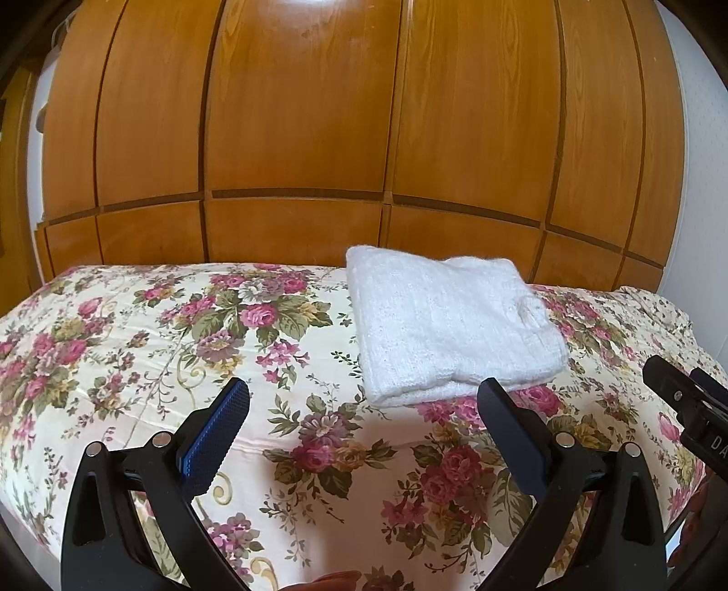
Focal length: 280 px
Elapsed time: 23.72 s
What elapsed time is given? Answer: 23.72 s
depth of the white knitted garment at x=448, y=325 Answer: It's roughly 27.4 centimetres from the lens.
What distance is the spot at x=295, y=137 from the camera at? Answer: Depth: 45.5 centimetres.
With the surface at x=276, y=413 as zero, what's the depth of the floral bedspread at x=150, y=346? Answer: By about 4.6 centimetres.
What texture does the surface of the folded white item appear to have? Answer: It has a soft, fuzzy, knitted-looking texture.
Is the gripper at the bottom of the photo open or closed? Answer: The gripper is open, with its two fingers spread apart.
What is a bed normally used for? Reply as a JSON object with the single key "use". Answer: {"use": "sleeping or resting"}
